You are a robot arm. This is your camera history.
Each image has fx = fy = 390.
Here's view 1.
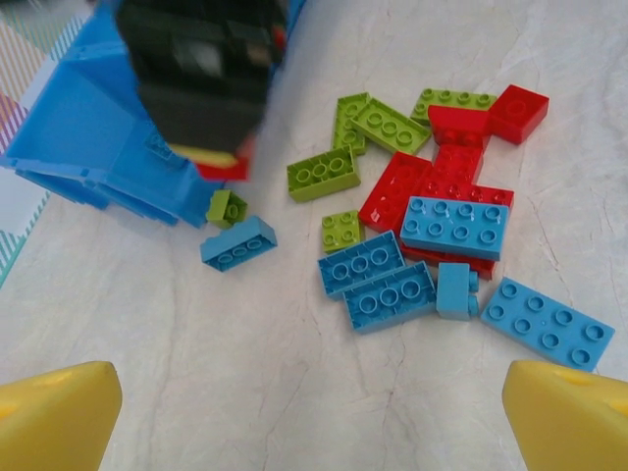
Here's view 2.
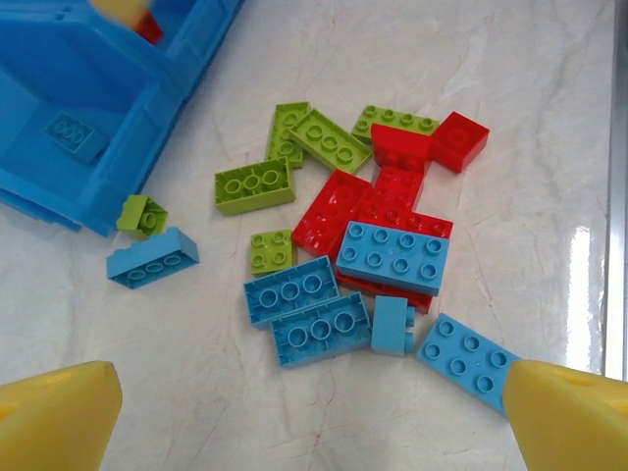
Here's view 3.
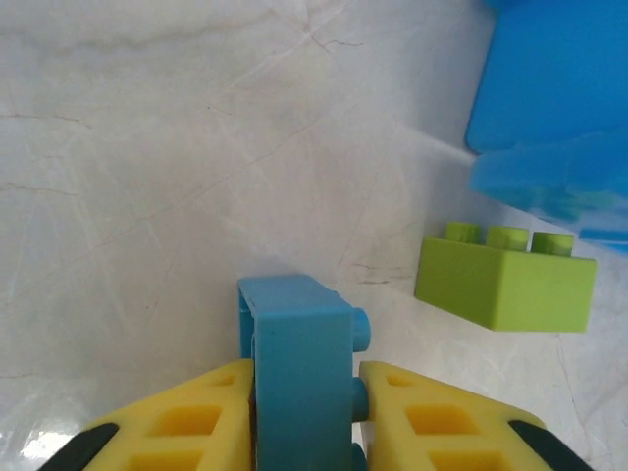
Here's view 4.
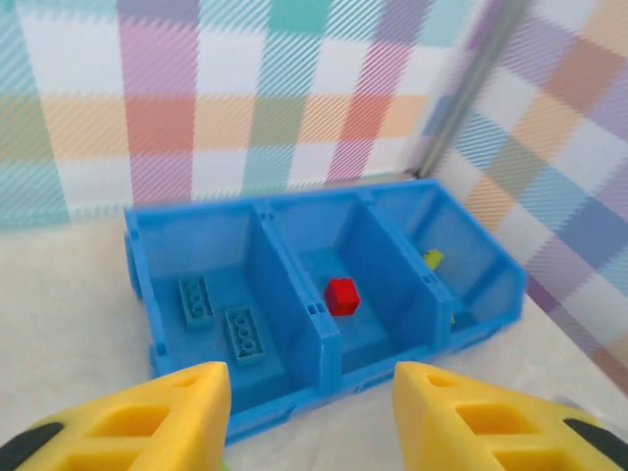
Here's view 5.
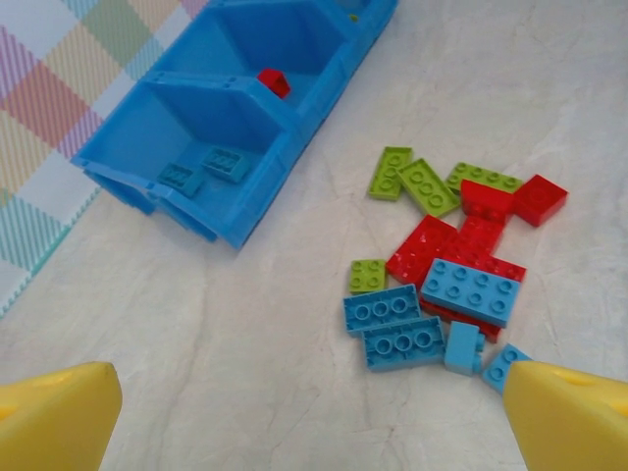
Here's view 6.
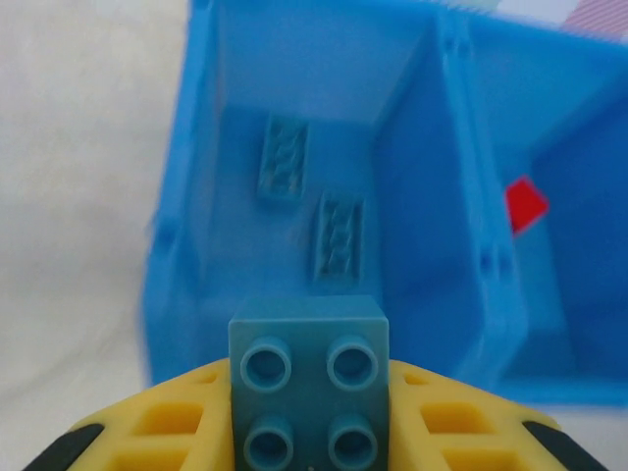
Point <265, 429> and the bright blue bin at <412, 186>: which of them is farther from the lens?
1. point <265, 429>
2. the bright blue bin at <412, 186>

2. the bright blue bin at <412, 186>

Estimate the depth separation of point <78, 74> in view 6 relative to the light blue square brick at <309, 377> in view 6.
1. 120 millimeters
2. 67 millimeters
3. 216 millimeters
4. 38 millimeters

3. 216 millimeters

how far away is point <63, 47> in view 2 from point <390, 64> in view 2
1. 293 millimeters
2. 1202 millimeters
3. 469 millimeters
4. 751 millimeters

1. 293 millimeters

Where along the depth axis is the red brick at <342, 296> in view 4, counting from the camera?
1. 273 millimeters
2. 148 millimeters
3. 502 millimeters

3. 502 millimeters

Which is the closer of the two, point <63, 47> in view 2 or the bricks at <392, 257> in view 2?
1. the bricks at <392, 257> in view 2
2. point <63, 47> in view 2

1. the bricks at <392, 257> in view 2

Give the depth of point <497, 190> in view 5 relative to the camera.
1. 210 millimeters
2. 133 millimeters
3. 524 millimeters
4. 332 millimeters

4. 332 millimeters

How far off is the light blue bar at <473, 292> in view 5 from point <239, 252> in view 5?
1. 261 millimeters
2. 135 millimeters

1. 261 millimeters

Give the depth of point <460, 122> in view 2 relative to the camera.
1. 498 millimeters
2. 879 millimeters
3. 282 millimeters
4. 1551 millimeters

3. 282 millimeters

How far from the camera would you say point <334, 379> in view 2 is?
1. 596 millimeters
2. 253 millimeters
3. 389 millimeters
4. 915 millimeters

2. 253 millimeters

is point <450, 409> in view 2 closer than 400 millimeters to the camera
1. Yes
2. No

1. Yes

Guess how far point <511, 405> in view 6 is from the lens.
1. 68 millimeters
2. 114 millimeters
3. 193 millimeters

1. 68 millimeters

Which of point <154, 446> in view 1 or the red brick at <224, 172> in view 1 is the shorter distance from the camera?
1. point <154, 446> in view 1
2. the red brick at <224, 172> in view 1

2. the red brick at <224, 172> in view 1

